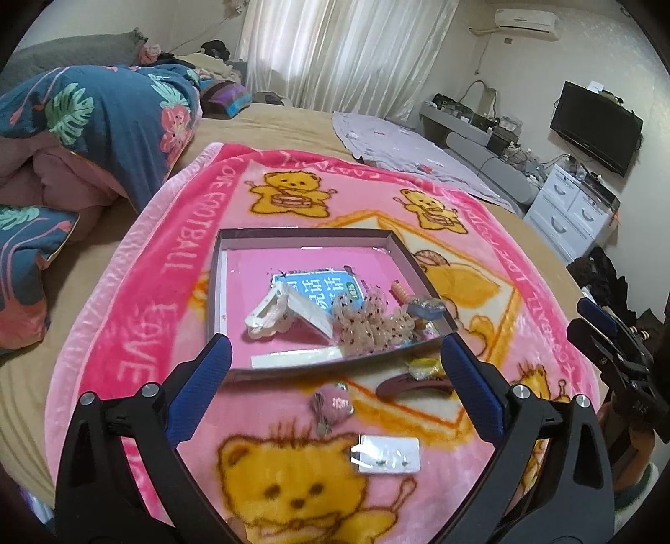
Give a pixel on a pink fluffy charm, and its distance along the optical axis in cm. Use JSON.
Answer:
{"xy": [333, 404], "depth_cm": 21.8}

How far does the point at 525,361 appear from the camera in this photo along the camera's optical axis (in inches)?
13.21

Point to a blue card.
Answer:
[335, 287]

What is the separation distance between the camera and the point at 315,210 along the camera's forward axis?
0.518 meters

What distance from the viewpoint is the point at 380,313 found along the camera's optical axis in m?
0.319

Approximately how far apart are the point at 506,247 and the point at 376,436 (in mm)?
663

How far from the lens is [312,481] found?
6.92 inches

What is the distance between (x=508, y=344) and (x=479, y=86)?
330.3cm

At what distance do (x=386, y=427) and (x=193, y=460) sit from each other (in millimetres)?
199

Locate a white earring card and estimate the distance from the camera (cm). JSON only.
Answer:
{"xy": [387, 454], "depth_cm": 19.9}

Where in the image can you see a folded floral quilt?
(96,126)

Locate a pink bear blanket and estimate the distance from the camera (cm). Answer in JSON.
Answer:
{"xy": [168, 260], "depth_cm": 33.8}

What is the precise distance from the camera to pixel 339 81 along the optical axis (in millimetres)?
2148

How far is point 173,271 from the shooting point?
32.6 cm

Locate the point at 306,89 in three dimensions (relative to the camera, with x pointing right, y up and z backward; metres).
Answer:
(-0.285, 1.798, -2.167)

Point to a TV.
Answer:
(595, 121)

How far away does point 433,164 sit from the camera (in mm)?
981

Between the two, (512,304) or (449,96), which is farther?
(449,96)

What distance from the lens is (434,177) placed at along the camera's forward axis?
0.888 metres

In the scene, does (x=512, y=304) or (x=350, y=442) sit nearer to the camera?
(x=350, y=442)

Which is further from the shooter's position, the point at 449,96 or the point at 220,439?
the point at 449,96

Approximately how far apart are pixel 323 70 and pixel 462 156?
159.2 cm

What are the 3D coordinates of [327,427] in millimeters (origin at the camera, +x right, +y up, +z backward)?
(-7, -156, -217)
